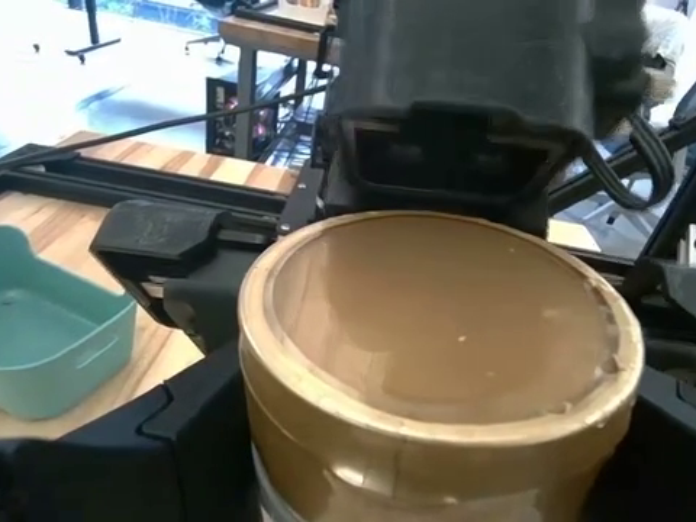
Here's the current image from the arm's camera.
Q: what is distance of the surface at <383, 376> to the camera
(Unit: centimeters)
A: Depth: 6.7cm.
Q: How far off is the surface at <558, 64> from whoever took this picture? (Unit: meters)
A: About 0.085m from the camera.
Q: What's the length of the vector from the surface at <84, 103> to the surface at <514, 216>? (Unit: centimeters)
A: approx 348.5cm
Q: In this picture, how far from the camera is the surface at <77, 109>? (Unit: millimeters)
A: Roughly 2929mm.
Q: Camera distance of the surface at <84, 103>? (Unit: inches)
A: The surface at <84, 103> sits about 118.3in away.
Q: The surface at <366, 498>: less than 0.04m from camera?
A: no
